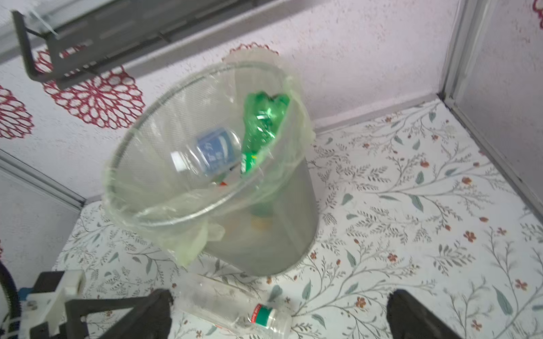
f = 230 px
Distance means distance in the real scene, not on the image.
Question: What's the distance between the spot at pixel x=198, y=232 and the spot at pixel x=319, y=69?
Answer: 45.3 centimeters.

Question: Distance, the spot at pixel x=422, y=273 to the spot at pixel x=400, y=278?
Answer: 3.5 centimeters.

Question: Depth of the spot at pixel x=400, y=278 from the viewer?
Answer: 36.4 centimeters.

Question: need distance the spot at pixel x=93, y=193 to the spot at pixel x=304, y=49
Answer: 83.2 centimeters.

